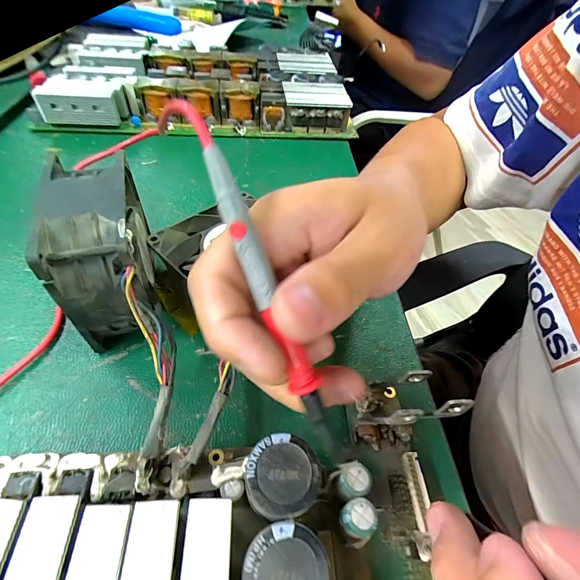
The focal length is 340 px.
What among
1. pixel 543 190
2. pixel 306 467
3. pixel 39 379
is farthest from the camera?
pixel 543 190

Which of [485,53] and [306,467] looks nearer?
[306,467]

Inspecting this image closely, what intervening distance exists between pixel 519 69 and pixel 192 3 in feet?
1.881

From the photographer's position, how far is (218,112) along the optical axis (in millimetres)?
359

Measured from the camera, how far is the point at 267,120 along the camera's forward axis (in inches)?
14.07

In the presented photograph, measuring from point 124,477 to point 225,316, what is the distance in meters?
0.100

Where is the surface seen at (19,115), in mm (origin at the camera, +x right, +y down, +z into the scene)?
(-267, -172, 334)

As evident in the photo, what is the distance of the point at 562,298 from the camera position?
0.239 meters

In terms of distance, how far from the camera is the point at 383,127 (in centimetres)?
80.2

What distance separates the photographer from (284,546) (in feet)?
0.387

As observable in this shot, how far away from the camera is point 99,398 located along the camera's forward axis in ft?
0.595

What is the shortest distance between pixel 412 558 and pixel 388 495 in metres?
0.024

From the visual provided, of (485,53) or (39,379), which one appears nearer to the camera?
(39,379)

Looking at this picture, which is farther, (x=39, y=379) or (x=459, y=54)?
(x=459, y=54)

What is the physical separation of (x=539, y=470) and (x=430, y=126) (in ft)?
0.966

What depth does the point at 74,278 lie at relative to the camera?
6.03 inches

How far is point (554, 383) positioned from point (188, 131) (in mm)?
396

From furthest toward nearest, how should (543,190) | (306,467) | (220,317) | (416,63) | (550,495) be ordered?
1. (416,63)
2. (543,190)
3. (550,495)
4. (306,467)
5. (220,317)

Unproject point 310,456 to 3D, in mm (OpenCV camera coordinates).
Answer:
(8, 67, 137)

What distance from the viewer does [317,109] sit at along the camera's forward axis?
356 mm

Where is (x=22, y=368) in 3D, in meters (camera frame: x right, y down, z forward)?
(-0.148, 0.043, 0.187)

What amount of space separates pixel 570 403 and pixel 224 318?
0.833ft

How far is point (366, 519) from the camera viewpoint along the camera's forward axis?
5.12 inches
